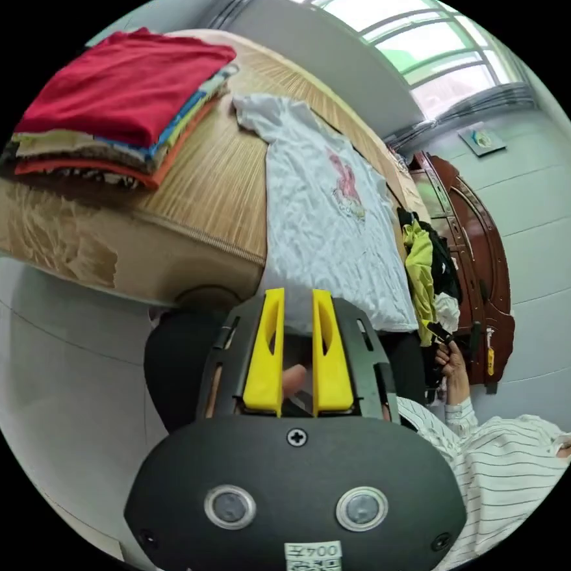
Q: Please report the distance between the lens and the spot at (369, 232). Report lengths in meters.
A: Depth: 0.616 meters.
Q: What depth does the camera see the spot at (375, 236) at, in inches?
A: I'd say 25.3 inches.
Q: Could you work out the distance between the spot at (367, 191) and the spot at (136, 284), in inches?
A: Around 35.0 inches, point to point.
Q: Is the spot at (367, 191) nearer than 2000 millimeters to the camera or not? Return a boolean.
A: True
